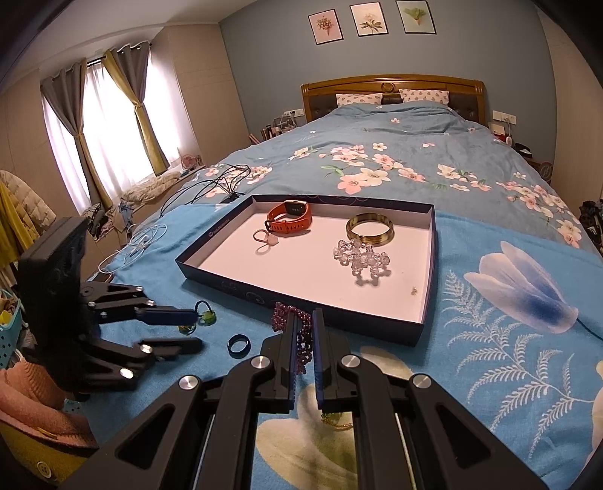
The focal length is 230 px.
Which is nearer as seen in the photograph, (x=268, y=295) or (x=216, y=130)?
(x=268, y=295)

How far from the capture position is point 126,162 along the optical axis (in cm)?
174.7

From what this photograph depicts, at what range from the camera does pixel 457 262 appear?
213 mm

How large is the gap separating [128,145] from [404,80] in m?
2.780

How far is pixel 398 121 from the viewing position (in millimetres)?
1315

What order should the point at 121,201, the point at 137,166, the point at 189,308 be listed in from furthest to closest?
1. the point at 137,166
2. the point at 121,201
3. the point at 189,308

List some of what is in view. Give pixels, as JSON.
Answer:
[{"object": "curtained window", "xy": [109, 124]}]

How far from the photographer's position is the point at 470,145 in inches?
32.10

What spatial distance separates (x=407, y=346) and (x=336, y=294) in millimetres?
86

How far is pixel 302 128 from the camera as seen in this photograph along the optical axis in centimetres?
151.0

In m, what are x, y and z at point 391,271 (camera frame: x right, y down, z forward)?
(0.092, 0.011, 0.229)

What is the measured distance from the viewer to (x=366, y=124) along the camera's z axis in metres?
1.183

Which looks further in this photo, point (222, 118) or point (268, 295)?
point (222, 118)

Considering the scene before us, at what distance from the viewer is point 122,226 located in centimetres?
160.3

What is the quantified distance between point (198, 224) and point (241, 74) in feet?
9.394

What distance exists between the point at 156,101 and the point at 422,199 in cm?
284.8

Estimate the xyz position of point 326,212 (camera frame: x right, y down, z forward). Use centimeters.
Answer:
(3.5, -7.2, 33.7)

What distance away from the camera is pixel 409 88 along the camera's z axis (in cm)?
143.7
